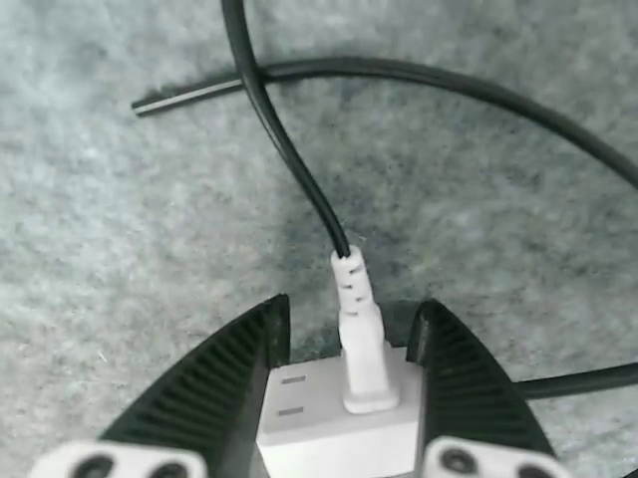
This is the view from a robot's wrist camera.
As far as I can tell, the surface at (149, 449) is 74 millimetres from the camera.
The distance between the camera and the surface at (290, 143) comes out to 93 millimetres.
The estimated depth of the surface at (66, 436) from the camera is 160 millimetres.
